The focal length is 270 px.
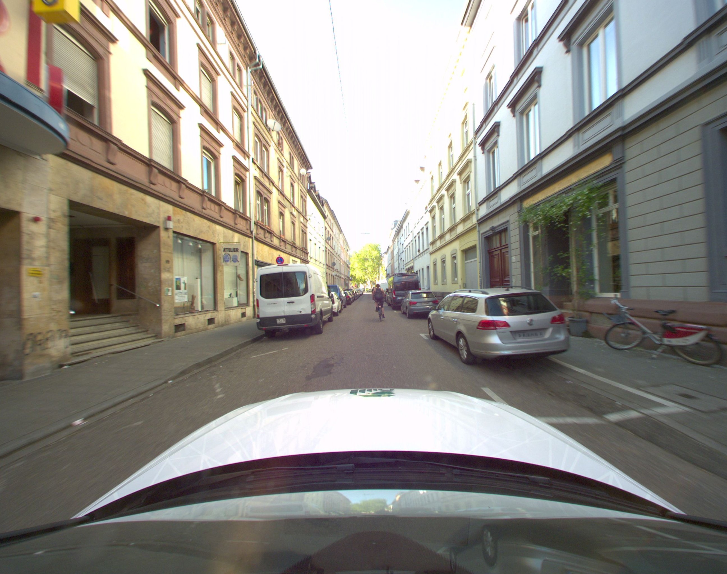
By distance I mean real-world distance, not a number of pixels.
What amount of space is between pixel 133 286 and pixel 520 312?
10.7 meters

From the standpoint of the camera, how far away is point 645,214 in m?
5.49

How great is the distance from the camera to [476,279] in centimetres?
1493

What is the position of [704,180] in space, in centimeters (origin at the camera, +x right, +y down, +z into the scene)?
(559, -171, 452)

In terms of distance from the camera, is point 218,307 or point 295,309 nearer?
point 295,309

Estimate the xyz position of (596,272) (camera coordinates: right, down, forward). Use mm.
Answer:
(5918, -336, 7046)

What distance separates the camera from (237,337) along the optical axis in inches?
354

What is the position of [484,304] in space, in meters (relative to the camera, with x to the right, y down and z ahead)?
(2.14, 0.35, 5.02)

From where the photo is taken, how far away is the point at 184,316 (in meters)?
9.12

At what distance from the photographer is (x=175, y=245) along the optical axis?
31.4 ft

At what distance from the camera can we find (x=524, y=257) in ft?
32.4

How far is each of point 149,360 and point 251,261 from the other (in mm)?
8919

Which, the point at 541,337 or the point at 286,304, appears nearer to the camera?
the point at 541,337

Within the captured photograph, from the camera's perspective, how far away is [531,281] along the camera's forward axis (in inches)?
387

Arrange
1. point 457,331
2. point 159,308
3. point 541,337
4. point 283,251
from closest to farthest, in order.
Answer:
point 541,337 < point 457,331 < point 159,308 < point 283,251

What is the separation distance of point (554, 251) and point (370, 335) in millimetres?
6376

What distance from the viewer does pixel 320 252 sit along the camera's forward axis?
116ft

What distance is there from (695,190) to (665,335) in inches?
98.3

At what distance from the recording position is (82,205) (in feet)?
20.0

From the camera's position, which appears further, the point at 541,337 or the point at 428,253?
the point at 428,253

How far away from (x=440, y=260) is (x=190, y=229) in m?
16.9

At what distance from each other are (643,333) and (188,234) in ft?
41.0

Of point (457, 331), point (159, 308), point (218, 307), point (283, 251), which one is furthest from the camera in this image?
point (283, 251)
